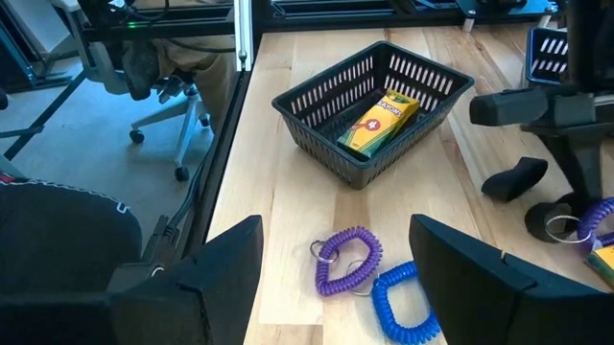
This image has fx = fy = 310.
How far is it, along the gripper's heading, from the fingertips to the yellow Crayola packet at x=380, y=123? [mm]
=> Around 206 millimeters.
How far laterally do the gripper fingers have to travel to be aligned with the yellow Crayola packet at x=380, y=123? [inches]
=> Right: 2.1 inches.
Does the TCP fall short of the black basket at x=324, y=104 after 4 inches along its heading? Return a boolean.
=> True
